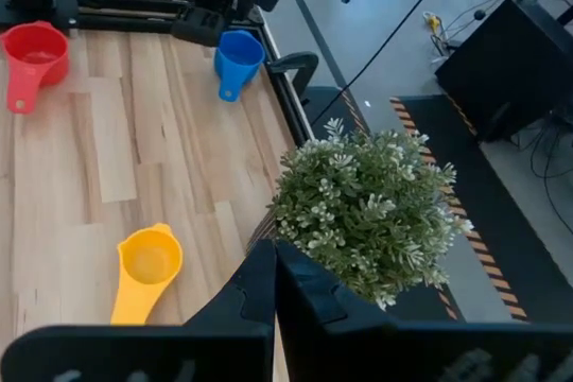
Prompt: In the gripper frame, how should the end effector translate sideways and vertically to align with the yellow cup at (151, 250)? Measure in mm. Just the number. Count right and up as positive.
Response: -117, -145

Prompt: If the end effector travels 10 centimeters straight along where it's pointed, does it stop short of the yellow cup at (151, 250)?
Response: yes

